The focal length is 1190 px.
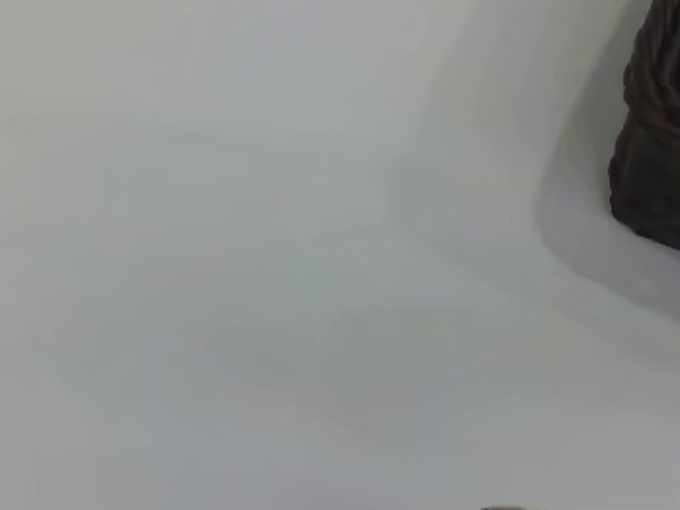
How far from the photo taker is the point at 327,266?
518mm

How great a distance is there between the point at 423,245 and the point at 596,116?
0.111 meters

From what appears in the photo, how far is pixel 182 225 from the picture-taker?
52.1 cm

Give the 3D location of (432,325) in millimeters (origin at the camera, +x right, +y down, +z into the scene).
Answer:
(40, 30, 509)

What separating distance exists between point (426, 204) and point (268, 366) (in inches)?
4.21

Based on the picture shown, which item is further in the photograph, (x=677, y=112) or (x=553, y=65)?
(x=553, y=65)

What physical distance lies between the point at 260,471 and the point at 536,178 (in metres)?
0.188

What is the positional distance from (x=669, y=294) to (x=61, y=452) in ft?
0.875

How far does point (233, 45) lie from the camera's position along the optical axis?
569mm

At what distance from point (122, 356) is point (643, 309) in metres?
0.224

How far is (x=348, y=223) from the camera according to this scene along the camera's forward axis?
52.9 cm

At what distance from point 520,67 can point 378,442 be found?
0.670ft

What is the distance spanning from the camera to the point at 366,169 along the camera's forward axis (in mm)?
543

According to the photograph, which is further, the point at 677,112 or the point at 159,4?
the point at 159,4

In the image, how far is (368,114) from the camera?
55.8cm

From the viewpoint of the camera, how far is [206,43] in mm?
569

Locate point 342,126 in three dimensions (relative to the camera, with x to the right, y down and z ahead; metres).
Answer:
(0.001, -0.059, 0.554)

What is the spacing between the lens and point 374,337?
504 mm

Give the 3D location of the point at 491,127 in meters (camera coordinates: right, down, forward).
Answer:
(0.070, -0.059, 0.560)

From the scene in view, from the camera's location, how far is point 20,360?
0.483m
